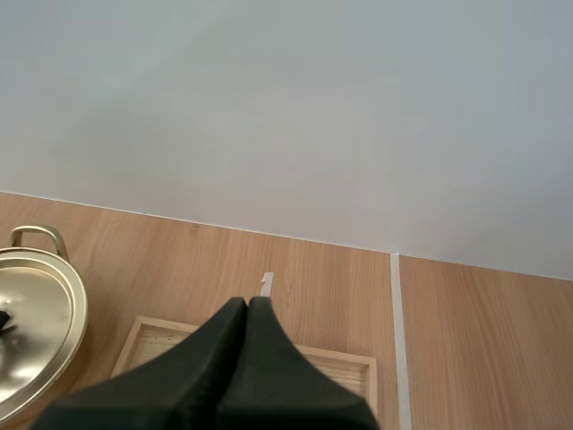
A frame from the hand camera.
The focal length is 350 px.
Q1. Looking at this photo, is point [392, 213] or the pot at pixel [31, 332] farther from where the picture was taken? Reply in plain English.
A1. Seen from the camera, of point [392, 213] and the pot at pixel [31, 332] the further one is point [392, 213].

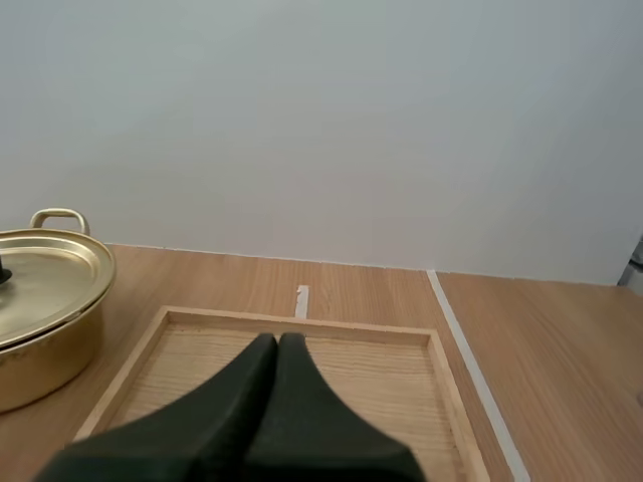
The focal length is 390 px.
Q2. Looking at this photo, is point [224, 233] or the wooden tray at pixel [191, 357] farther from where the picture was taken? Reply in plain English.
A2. Seen from the camera, of point [224, 233] and the wooden tray at pixel [191, 357] the further one is point [224, 233].

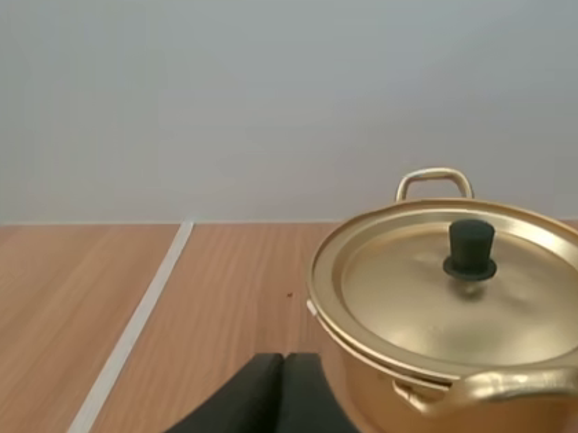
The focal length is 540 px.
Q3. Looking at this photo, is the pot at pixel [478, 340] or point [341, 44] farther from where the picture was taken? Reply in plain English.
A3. Seen from the camera, of the pot at pixel [478, 340] and point [341, 44] the further one is point [341, 44].

